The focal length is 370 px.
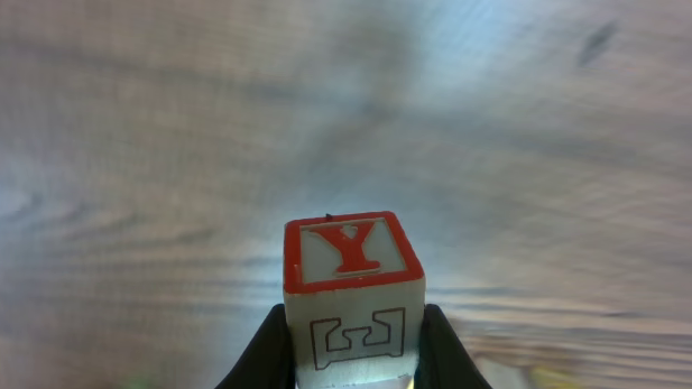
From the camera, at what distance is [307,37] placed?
0.178 metres

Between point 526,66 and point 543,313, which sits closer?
point 526,66

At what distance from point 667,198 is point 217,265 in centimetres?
25.4

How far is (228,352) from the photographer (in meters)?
0.251

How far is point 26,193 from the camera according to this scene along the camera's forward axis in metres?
0.226

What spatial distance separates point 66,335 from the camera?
0.863ft

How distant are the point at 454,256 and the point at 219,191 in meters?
0.141

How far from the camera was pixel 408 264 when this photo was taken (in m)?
0.082

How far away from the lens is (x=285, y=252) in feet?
0.285

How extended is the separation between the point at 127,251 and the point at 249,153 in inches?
4.32

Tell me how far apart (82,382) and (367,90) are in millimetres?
306

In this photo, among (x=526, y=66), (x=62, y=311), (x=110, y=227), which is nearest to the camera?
(x=526, y=66)

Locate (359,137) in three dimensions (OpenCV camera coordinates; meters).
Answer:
(0.007, -0.030, 0.192)

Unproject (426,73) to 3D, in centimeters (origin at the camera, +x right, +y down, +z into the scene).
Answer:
(3.9, -5.9, 17.7)

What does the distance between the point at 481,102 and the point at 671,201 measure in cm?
11.2

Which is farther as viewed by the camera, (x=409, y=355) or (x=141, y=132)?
(x=141, y=132)

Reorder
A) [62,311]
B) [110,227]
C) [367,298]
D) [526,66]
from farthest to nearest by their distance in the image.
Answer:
[62,311], [110,227], [526,66], [367,298]

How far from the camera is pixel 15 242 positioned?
240mm

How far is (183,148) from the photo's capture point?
204mm

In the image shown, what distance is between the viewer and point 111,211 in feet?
0.734

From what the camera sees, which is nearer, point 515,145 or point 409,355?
point 409,355

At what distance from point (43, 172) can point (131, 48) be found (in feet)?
0.327

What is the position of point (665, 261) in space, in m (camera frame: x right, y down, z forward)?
(0.175, 0.037, 0.195)
